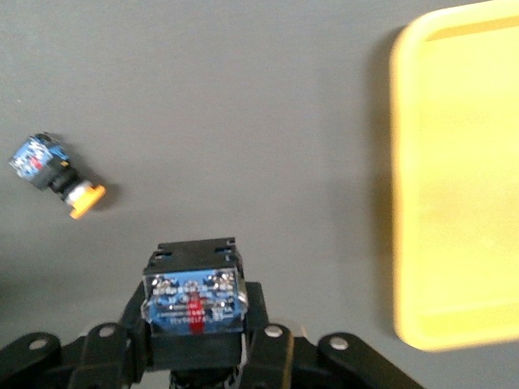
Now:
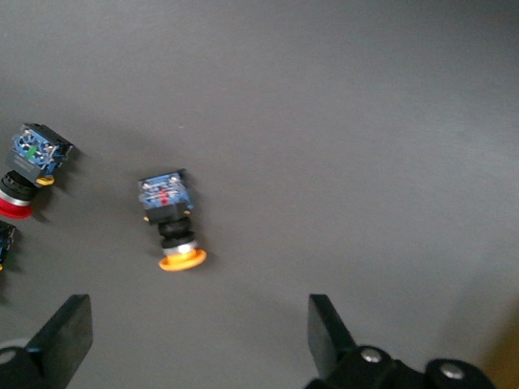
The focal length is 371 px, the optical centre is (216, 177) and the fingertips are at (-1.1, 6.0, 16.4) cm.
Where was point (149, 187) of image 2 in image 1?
[21, 162]
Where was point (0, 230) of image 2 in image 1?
out of view
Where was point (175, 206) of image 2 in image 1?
[48, 164]
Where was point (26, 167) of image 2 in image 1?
out of view
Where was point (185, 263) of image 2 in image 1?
[88, 202]
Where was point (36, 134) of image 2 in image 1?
out of view
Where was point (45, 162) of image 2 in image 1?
out of view
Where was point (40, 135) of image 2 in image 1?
out of view
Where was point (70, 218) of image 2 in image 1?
out of view
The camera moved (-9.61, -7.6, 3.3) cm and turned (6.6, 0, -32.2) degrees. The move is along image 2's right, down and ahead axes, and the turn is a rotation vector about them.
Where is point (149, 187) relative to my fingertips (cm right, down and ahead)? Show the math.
Match in image 1: (21, 162)
Lens distortion: small
With the camera's turn undone = (21, 162) rotated by (-6.6, 0, 32.2) degrees = (50, 102)
Shift in x = 50 − 149 = -99 px
Pixels from centre = 50 − 216 = -166 px
Depth = (focal length × move right − pixels from centre × move ahead) / shift = (371 × (-9.61) − (-166) × 3.3) / (-99) = (-3565.31 − (-547.8)) / (-99) = -3017.51 / (-99) = 30.5 cm
Right of the camera = (x − centre x) × depth / focal length = (149 − 216) × 30.5 / 371 = -5.5 cm
Down from the camera = (y − centre y) × depth / focal length = (187 − 177) × 30.5 / 371 = 0.8 cm
From the fingertips = (right, down, depth) − fingertips = (-5.5, 0.8, 30.5) − (-1.1, 6.0, 16.4) = (-4.4, -5.2, 14.1) cm
Would the fingertips close on that exact spot? no
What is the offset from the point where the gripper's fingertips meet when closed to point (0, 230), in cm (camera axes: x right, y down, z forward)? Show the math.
Match in image 1: out of view, so can't triangulate
Depth by eye ≈ 33.0 cm
Right of the camera ≈ -19.4 cm
Down from the camera ≈ 4.8 cm
From the fingertips = (right, down, depth) − fingertips = (-19.4, 4.8, 33.0) − (-1.1, 6.0, 16.4) = (-18.3, -1.2, 16.6) cm
Would the fingertips close on that exact spot? no
